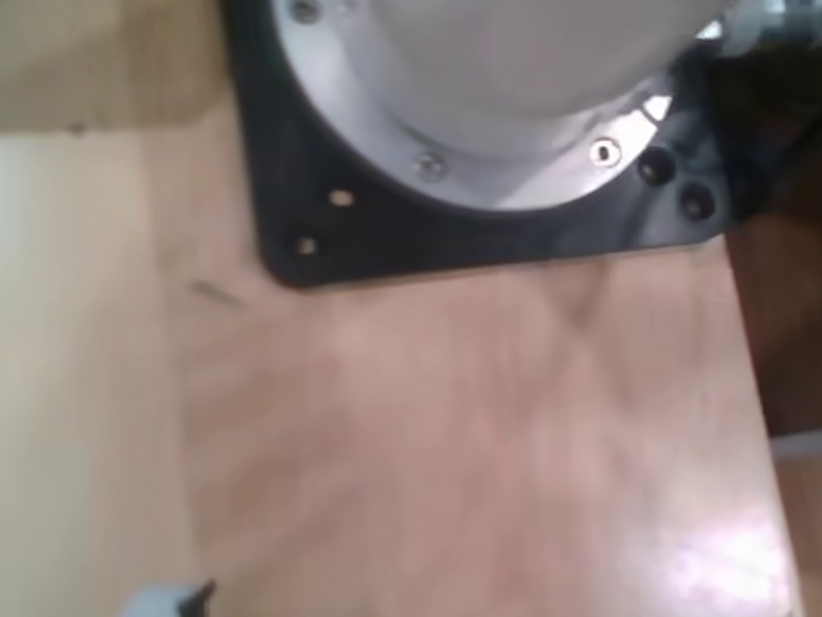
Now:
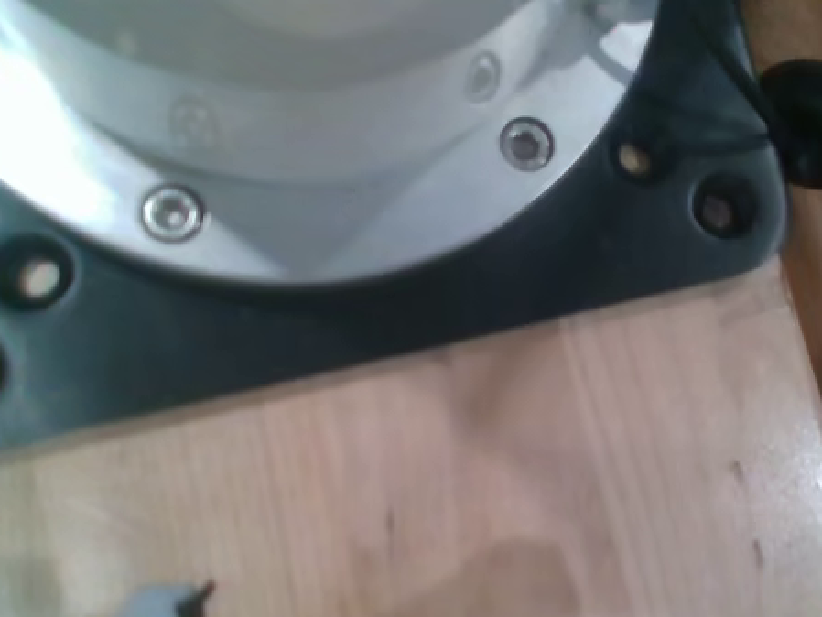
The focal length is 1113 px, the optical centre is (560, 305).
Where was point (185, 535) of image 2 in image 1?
[406, 347]
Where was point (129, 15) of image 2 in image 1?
moved
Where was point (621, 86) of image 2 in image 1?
[654, 128]
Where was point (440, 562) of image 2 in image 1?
[538, 380]
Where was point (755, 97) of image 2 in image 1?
[721, 143]
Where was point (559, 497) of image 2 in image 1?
[602, 352]
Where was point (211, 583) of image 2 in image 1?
[419, 375]
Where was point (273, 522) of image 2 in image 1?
[452, 346]
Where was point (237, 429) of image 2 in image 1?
[435, 293]
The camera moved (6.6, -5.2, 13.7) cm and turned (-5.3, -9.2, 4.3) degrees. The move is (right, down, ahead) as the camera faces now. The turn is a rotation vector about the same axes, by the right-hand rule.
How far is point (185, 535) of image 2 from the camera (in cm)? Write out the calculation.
Same point in image 1: (406, 347)
Lens distortion: small
With the camera's turn undone = (406, 347) rotated by (5.3, 9.2, -4.3) degrees = (585, 249)
Parallax in x = 585 − 185 = 400 px
Pixels from centre = 585 − 560 = 25 px
Depth = (focal length × move right − pixels from centre × move ahead) / parallax = (1113 × 6.6 − 25 × 13.7) / 400 = (7345.8 − 342.5) / 400 = 7003.3 / 400 = 17.5 cm
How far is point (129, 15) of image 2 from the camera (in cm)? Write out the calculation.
Same point in image 1: it moved, so can't triangulate
Estimated depth ≈ 8.4 cm
